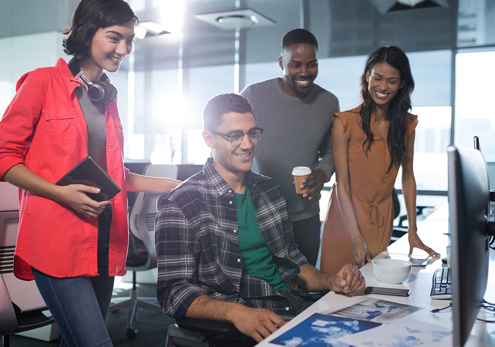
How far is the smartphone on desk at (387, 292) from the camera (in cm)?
130.1
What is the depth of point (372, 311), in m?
1.14
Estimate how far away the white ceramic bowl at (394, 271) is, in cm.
138.2
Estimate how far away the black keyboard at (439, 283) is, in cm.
132.9
